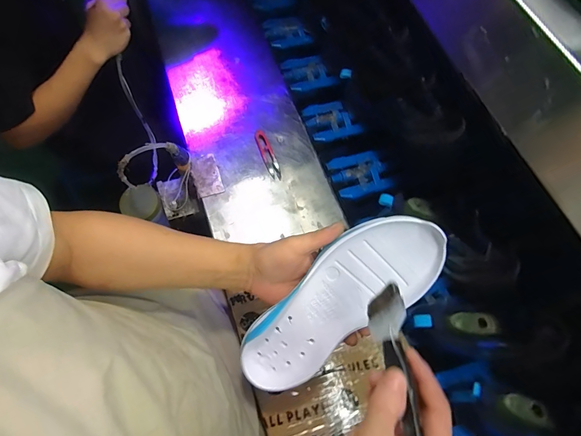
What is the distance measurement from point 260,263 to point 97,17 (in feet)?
1.62

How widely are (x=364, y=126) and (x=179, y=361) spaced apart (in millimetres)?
605

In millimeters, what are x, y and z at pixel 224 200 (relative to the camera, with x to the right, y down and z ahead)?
(-121, -32, 607)

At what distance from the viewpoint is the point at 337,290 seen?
15.78 inches

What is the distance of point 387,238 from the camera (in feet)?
1.24

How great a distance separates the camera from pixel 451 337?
52.4cm

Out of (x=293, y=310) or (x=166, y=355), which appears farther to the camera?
(x=293, y=310)

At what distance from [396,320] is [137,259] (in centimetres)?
28.1

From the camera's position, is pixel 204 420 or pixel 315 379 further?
pixel 315 379

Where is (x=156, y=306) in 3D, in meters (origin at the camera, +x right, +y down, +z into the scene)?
(-0.192, 0.126, 0.471)

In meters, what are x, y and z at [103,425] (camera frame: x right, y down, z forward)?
(-0.119, 0.133, 0.208)

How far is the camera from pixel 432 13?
0.84m

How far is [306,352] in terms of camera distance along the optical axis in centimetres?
40.6

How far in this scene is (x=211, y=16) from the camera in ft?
2.48

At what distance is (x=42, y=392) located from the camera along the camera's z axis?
0.598 feet

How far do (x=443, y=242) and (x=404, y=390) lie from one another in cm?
15.1

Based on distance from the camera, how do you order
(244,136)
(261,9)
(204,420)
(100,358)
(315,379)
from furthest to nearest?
(261,9), (244,136), (315,379), (204,420), (100,358)

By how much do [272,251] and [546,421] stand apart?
41.4 centimetres

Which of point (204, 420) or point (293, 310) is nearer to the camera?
point (204, 420)

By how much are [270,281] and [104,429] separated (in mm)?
227

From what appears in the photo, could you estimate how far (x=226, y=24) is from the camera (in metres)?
0.78

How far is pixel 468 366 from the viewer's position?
58.0 centimetres

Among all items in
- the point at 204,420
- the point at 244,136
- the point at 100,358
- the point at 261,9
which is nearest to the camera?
the point at 100,358
